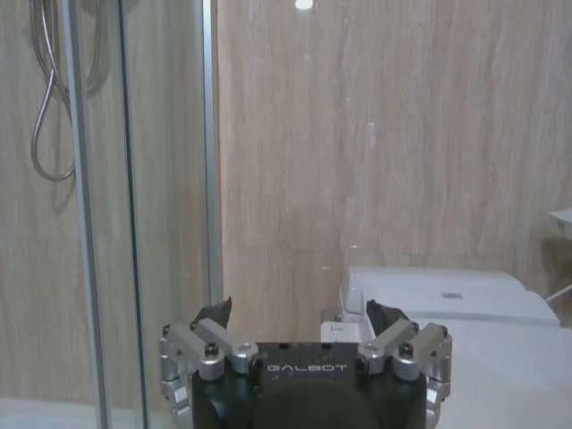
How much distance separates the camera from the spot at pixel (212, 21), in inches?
~31.4 in
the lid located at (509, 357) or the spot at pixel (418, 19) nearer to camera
the lid located at (509, 357)
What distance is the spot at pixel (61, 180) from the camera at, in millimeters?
~912 mm
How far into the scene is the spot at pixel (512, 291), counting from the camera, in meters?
~0.644 m
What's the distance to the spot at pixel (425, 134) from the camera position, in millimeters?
~812 mm
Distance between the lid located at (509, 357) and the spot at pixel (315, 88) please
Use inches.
~25.1 in
